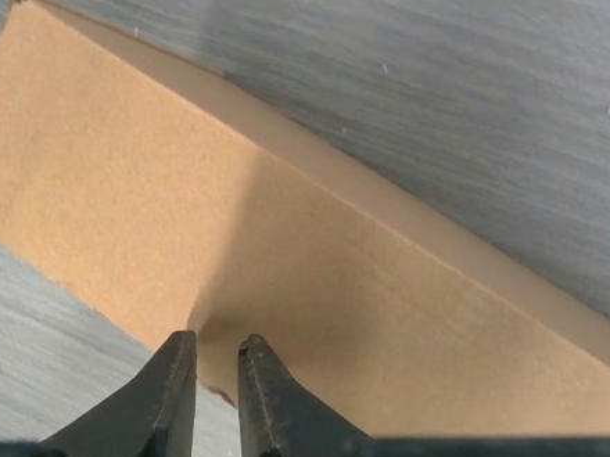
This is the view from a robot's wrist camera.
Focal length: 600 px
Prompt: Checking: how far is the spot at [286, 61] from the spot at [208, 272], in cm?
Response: Estimated: 20.2 centimeters.

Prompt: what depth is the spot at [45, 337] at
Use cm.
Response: 35.8 centimeters or so.

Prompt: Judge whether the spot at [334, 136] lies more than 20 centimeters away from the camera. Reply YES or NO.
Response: YES.

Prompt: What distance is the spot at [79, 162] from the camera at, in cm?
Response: I'd say 14.9 centimeters.

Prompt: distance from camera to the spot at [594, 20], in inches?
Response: 11.9 inches, roughly.

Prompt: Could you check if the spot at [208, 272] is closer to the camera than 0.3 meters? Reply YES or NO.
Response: YES.

